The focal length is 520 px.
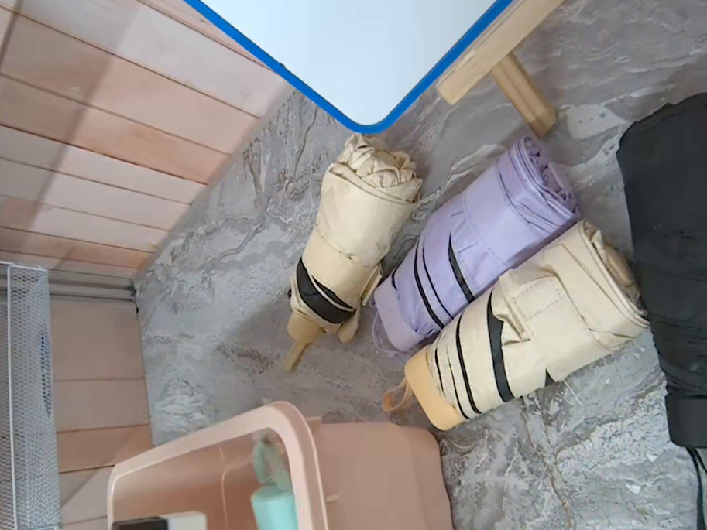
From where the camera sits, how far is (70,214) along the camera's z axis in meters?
0.733

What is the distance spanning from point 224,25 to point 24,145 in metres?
0.441

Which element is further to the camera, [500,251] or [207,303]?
[207,303]

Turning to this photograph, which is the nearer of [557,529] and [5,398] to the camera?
[557,529]

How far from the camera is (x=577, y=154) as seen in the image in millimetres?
320

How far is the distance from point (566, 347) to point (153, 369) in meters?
0.655

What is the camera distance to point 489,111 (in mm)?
375

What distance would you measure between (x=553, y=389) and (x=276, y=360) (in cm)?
31.1

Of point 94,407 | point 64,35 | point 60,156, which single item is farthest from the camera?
point 94,407

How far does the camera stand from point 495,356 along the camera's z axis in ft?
0.981

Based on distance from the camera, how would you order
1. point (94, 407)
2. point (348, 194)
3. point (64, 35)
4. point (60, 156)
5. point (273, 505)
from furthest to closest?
point (94, 407)
point (60, 156)
point (64, 35)
point (348, 194)
point (273, 505)

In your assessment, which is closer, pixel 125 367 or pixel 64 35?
pixel 64 35

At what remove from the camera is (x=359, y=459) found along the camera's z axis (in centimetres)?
29.1

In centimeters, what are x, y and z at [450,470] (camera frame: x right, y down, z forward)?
(7.0, 14.0, 36.0)

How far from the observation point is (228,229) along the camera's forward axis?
0.644 metres

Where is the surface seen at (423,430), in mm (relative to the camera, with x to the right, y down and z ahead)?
(52, 115, 370)

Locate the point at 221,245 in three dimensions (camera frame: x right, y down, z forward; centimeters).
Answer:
(-16.2, -1.9, 65.7)

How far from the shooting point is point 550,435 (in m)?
0.309

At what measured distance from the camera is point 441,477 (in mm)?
351

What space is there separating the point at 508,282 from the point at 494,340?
33mm

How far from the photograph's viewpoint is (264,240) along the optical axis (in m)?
0.582

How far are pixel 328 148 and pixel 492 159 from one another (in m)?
0.190

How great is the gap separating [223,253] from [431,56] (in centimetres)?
41.9
